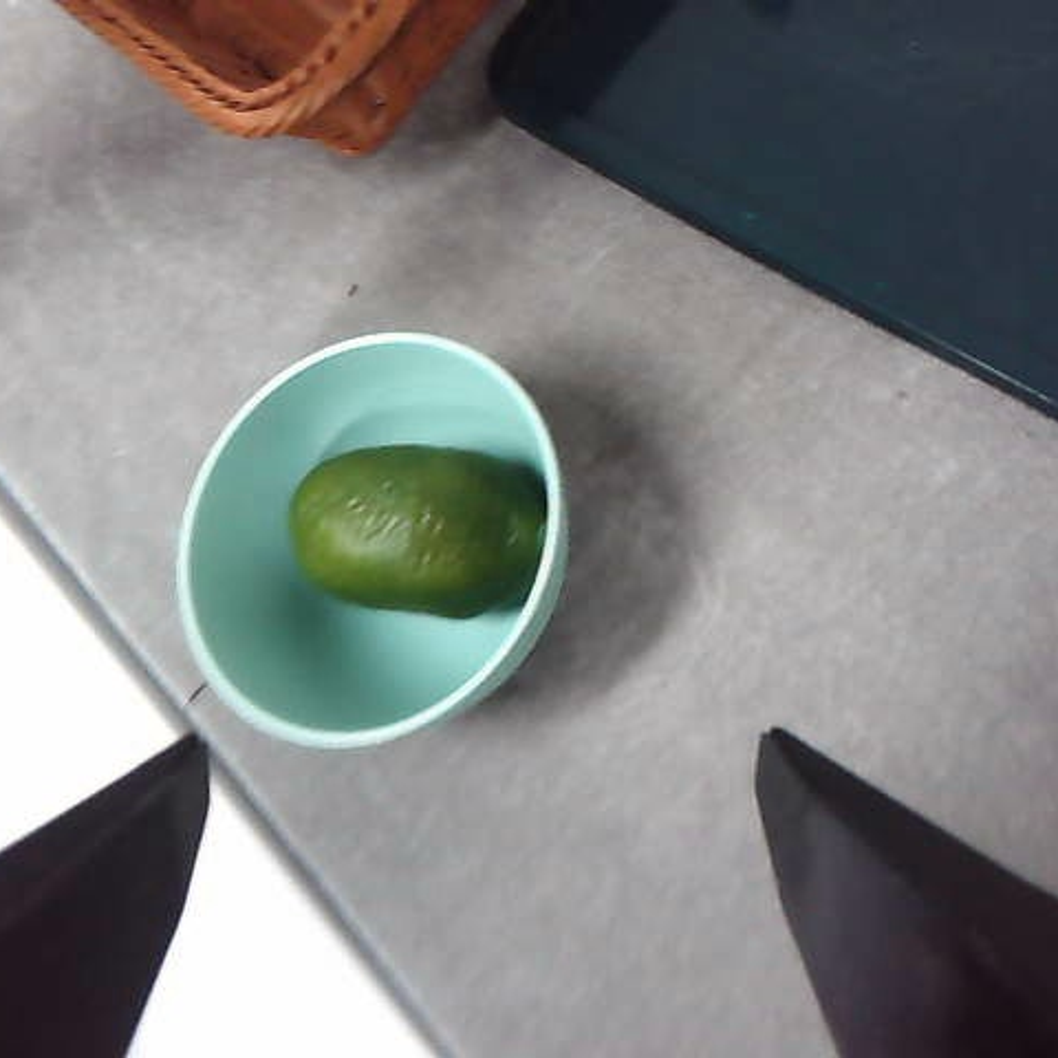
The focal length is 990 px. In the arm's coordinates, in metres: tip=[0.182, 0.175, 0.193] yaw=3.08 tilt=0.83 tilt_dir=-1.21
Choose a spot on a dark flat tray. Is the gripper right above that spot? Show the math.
Dark flat tray: pixel (907, 179)
Going straight down, the gripper lands at: (740, 847)
Error right in the picture ≈ 0.068 m
Error up in the picture ≈ 0.193 m
Picture right, in the arm's axes = (cos(yaw), sin(yaw)) = (cos(3.08), sin(3.08)) = (-0.998, 0.062)
Picture up, in the arm's axes = (-sin(yaw), cos(yaw)) = (-0.062, -0.998)
Move = error right · picture right + error up · picture up = 0.068 · (-0.998, 0.062) + 0.193 · (-0.062, -0.998) = (-0.080, -0.188) m
New position = tip + move = (0.182, 0.175) + (-0.080, -0.188) = (0.102, -0.013) m
Length of the move = √((-0.080)² + (-0.188)²) = 0.204 m
Lined up (within 0.02 m)? 0.204 ≥ 0.02, so no
